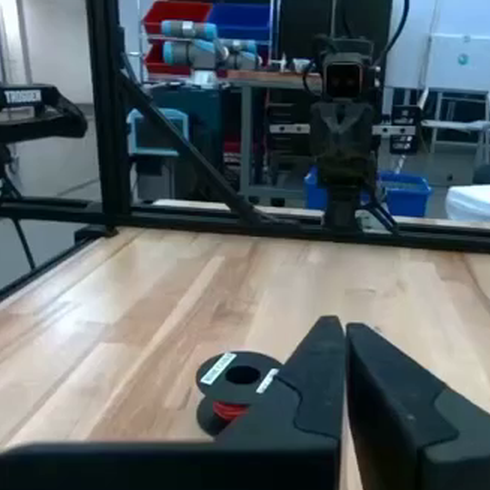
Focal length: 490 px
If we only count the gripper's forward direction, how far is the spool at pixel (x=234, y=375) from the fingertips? 21.2 cm.
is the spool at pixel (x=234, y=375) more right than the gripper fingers No.
